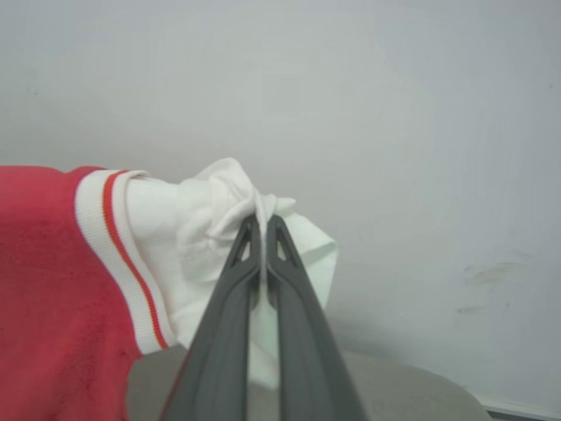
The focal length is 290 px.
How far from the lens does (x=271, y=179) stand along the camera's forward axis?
1.313 feet

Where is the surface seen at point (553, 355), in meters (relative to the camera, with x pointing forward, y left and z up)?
(0.561, -0.536, -0.285)

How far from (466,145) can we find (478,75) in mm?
82

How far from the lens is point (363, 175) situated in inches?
15.33

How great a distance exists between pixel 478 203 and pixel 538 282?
0.659ft

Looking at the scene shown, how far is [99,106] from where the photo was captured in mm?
357

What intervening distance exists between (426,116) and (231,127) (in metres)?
0.236

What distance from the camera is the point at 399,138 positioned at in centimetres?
35.8

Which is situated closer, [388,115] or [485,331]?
[388,115]

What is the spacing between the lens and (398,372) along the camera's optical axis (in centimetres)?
44.1

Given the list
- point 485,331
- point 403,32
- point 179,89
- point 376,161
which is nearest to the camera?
point 403,32

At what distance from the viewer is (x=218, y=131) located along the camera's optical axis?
0.367 metres

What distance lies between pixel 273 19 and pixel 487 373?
768mm

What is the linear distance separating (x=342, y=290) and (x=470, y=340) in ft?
0.914

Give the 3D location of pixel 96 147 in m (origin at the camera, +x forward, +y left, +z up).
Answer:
(0.390, 0.266, 0.092)

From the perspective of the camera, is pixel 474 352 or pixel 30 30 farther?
pixel 474 352

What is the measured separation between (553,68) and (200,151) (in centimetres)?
41.0

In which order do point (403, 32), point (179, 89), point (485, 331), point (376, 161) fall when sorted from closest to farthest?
point (403, 32), point (179, 89), point (376, 161), point (485, 331)

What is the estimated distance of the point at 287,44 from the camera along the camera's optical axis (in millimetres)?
308

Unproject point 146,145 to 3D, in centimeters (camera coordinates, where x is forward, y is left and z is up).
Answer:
(38.4, 18.7, 9.1)

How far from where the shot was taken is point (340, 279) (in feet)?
1.628

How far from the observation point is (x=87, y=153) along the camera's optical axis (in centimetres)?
39.6

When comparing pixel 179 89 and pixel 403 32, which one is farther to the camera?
pixel 179 89
